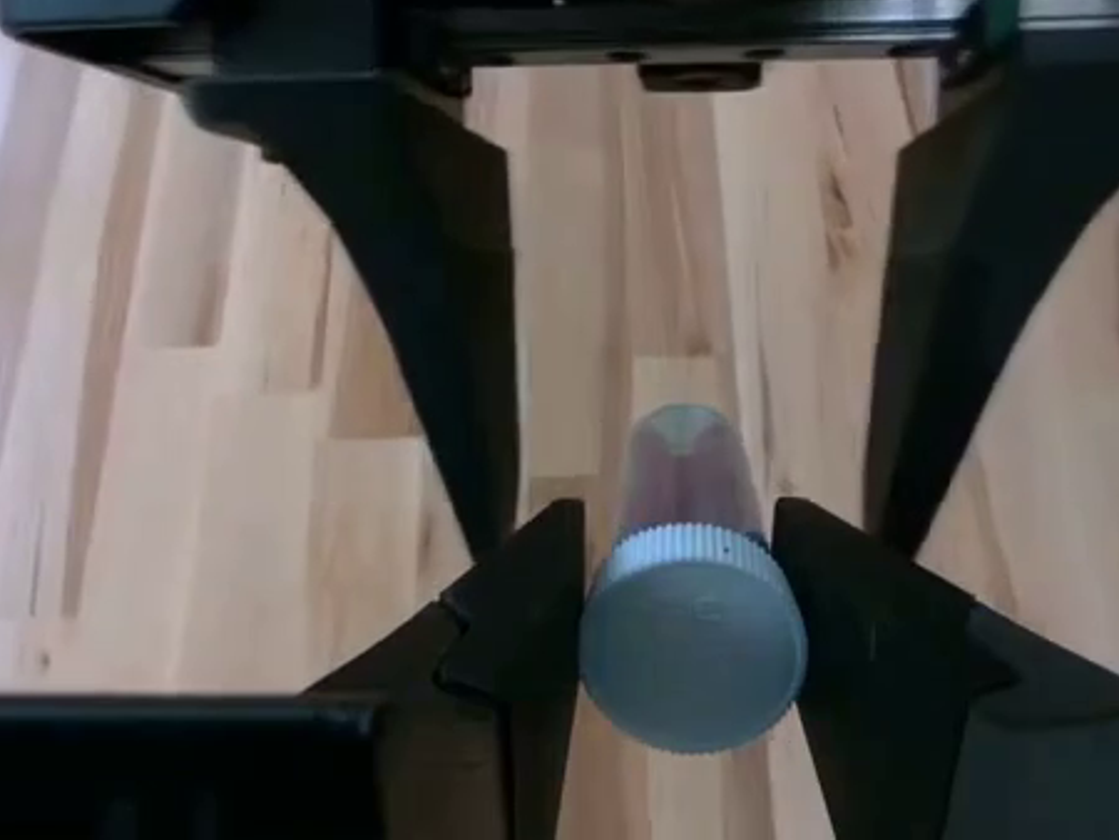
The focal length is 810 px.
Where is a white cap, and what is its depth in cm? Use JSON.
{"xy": [692, 630], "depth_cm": 8.8}
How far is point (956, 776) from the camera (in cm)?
6.0
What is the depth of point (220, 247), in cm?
36.6
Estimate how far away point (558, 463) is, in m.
0.332
